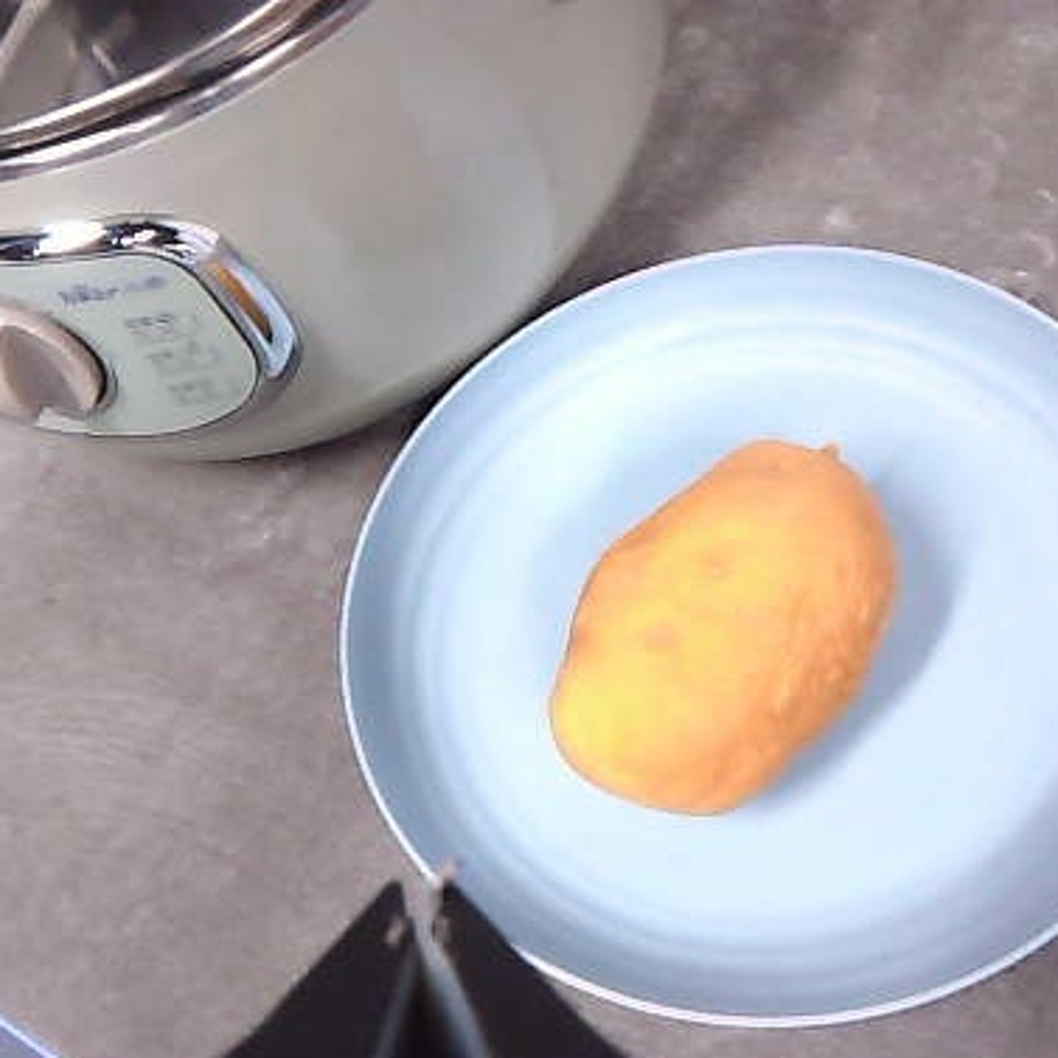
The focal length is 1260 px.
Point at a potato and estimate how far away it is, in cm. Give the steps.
Location: (731, 621)
Edges: (577, 770), (874, 492)
Apparent span = √((874 - 577)² + (770 - 492)²) = 407 px
Actual span ≈ 9.1 cm
Distance from the camera = focal length × actual span / apparent span = 1260 × 9.1 / 407 = 28.2 cm
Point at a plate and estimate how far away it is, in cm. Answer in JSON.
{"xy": [1014, 815], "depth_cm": 28.6}
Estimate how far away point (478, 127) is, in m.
0.29
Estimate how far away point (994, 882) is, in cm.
28.0
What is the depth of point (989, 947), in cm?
26.8
